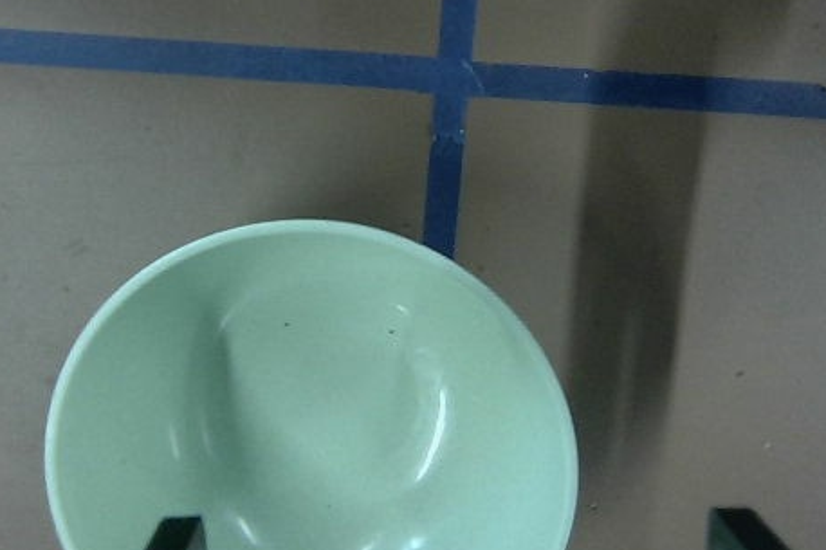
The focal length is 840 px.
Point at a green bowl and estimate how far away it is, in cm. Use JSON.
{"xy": [311, 385], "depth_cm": 26.3}
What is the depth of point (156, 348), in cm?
23.6
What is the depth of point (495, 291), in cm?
25.5
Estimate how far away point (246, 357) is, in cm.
26.2
